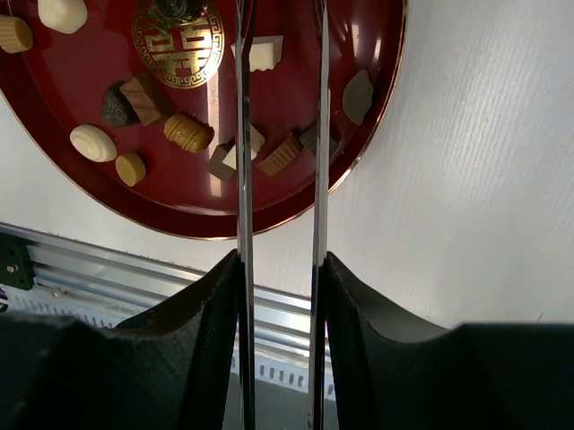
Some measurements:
Wider than 0.01 m? I mean the chocolate at x=140, y=90. Return JSON. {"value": true}
Quick one: depth of the chocolate at x=140, y=90 in m? Return JSON. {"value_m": 0.252}
